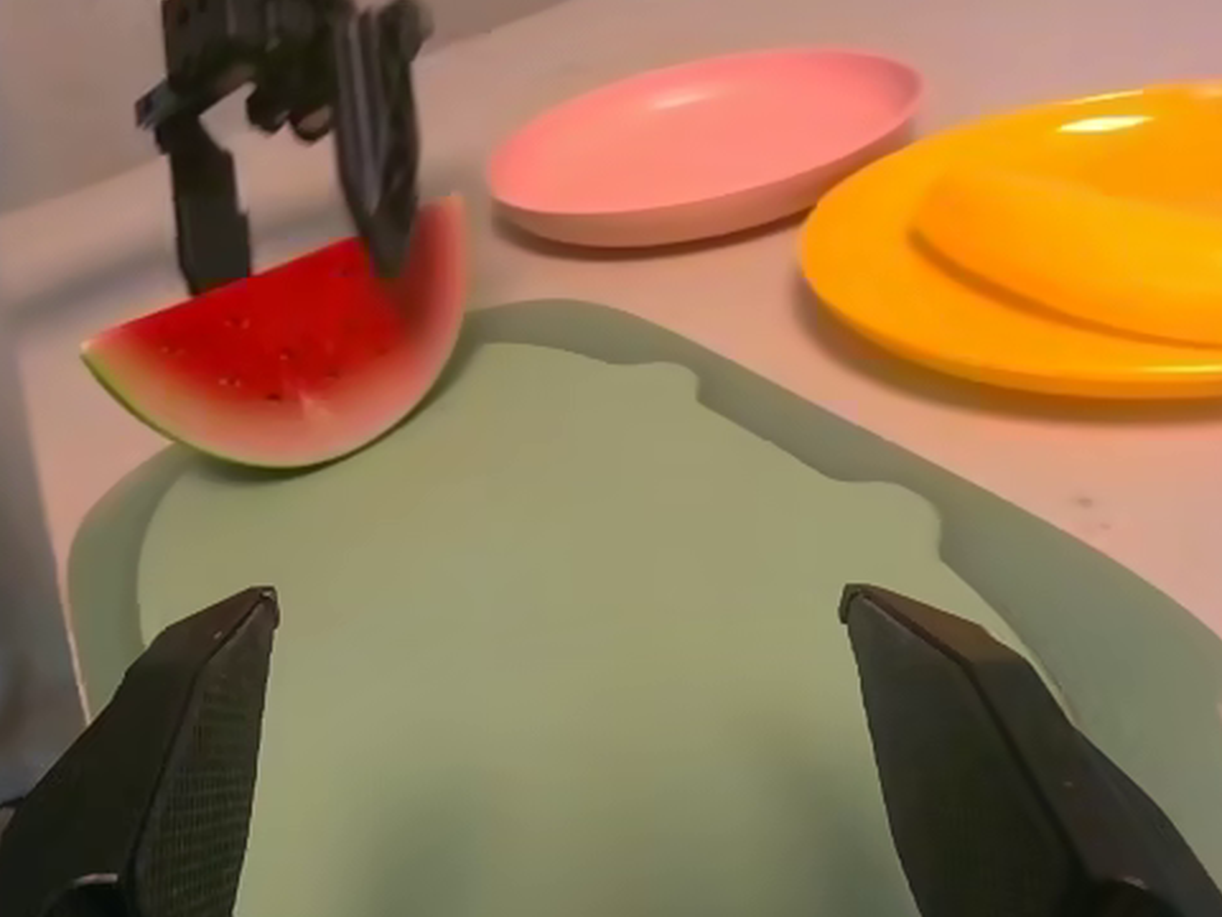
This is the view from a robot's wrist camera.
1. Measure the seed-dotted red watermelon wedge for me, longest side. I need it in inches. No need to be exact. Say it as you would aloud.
Four inches
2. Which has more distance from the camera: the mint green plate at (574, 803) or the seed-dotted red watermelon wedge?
The seed-dotted red watermelon wedge
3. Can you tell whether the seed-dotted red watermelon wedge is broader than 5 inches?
No
